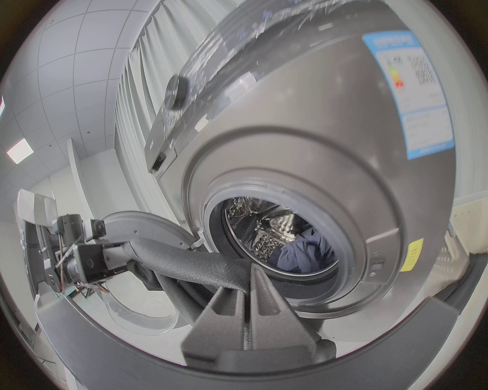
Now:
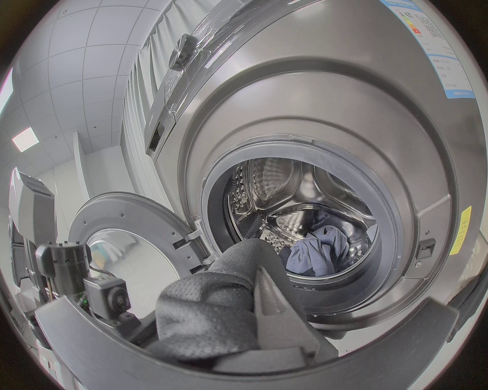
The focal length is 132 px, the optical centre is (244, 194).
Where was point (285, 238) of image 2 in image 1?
[278, 237]
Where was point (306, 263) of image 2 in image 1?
[293, 262]
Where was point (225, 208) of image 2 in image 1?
[223, 221]
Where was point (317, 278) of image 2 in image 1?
[302, 275]
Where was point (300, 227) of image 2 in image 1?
[291, 227]
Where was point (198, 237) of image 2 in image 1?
[202, 244]
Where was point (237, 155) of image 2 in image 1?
[230, 191]
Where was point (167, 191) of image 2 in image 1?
[171, 204]
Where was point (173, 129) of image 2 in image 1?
[175, 160]
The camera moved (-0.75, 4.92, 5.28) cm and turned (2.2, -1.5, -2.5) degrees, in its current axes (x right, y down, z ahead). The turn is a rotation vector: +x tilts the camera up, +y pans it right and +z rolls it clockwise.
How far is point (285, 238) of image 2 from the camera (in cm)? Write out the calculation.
In image 1: (278, 237)
Lens distortion: small
Corrected for the turn = (278, 237) rotated by (-2.2, 1.5, 2.5) degrees = (280, 245)
Parallax in y = 245 - 238 = 7 px, too small to triangulate
Depth ≈ 53.3 cm
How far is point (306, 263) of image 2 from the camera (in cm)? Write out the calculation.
In image 1: (293, 262)
Lens distortion: too large to triangulate
Depth ≈ 28.4 cm
